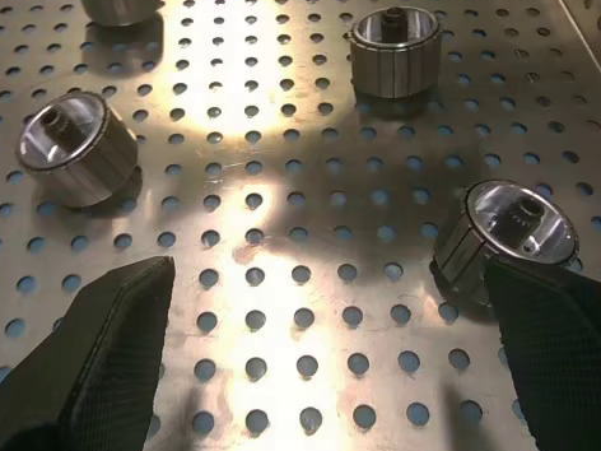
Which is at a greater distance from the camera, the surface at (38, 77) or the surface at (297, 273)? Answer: the surface at (38, 77)
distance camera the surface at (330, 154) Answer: 0.189 meters
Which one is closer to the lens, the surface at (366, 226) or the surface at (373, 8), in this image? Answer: the surface at (366, 226)
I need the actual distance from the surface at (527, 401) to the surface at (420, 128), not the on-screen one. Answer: 0.132 meters
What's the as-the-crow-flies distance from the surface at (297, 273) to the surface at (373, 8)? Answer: 0.144 meters
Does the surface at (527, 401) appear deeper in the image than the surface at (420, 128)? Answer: no
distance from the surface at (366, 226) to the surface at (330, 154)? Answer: 0.034 meters
